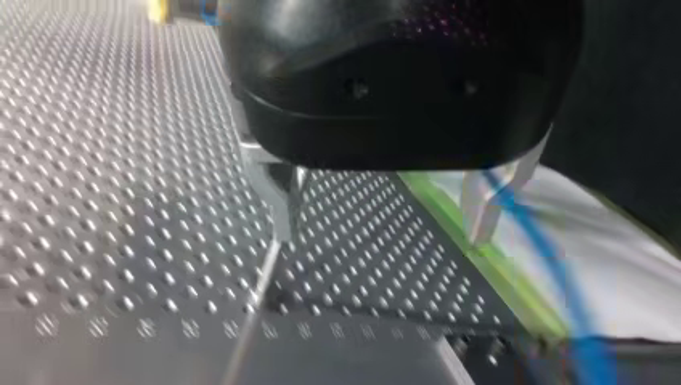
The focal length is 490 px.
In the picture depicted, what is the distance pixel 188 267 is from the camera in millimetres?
274

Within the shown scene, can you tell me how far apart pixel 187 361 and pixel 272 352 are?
4.2 cm

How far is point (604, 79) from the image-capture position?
0.764 m

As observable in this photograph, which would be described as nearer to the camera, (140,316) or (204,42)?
(140,316)

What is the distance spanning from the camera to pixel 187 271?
270mm

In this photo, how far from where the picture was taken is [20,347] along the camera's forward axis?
7.72 inches

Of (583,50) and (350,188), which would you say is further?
(583,50)

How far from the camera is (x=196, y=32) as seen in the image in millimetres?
707

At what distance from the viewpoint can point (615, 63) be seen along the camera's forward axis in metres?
0.751

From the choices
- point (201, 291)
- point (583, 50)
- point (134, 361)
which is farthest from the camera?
point (583, 50)

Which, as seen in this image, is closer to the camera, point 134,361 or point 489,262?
point 134,361

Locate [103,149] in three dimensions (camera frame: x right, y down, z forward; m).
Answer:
(-0.170, -0.041, 0.344)

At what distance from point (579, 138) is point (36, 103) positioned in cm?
75.9

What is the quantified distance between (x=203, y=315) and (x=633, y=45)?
29.97 inches

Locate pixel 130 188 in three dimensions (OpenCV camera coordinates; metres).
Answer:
(-0.139, -0.012, 0.317)

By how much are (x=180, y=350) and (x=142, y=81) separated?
33.9cm

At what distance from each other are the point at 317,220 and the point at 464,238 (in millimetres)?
150

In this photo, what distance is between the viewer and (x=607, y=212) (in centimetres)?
73.3

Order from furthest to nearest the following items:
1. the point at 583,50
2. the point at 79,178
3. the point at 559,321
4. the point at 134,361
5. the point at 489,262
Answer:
the point at 583,50 → the point at 489,262 → the point at 559,321 → the point at 79,178 → the point at 134,361

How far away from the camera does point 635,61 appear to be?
2.417ft

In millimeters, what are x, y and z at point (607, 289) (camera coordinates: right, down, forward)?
(253, 79, 473)

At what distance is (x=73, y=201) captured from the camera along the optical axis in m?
0.285

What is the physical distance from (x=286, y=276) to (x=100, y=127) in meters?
0.194
